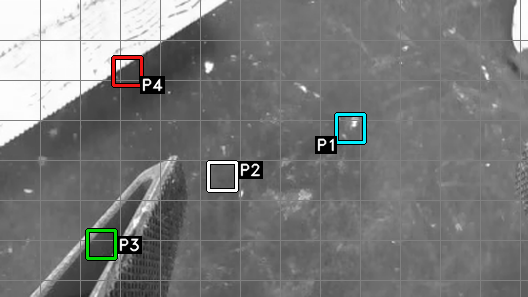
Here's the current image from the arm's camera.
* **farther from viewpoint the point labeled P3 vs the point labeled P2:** point labeled P2
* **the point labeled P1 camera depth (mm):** 263
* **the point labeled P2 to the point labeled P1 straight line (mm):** 80
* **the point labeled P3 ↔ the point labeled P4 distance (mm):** 193
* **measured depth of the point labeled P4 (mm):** 267
